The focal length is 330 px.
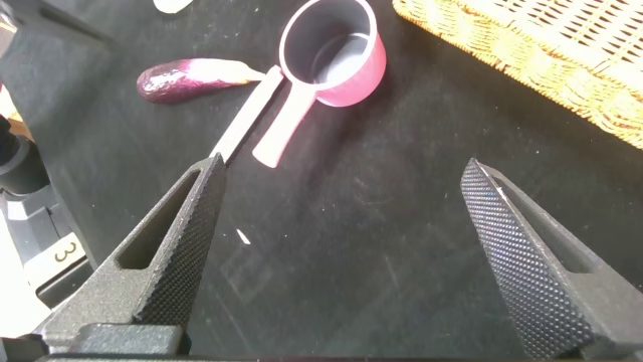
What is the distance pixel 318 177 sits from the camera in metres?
0.316

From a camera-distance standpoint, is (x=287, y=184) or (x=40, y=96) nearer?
(x=287, y=184)

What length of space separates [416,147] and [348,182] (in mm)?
68

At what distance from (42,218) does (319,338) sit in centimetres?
51.9

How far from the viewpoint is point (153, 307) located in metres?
0.073

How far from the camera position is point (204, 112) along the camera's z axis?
1.290 feet

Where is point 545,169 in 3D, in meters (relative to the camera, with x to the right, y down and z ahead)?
(0.167, -0.011, 0.238)

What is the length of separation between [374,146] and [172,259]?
0.239m

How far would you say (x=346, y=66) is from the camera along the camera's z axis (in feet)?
1.055

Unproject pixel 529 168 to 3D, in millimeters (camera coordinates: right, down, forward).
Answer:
(158, -12, 242)

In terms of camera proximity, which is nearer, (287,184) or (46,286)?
(287,184)

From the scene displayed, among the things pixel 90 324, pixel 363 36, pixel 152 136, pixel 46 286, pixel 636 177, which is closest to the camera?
pixel 90 324

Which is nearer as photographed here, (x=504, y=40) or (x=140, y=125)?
(x=504, y=40)

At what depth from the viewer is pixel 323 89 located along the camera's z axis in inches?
10.68

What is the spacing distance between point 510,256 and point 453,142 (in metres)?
0.189

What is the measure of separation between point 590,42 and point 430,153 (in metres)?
0.134

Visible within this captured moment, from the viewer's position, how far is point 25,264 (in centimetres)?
50.4

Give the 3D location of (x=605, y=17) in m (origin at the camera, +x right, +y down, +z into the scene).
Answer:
(0.206, -0.120, 0.232)

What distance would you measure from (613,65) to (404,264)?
0.185 meters

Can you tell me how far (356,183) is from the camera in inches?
11.77

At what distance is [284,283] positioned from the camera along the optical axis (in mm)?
313

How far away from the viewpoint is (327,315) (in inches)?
11.45

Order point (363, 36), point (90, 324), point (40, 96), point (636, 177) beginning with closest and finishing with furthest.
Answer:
point (90, 324), point (636, 177), point (363, 36), point (40, 96)
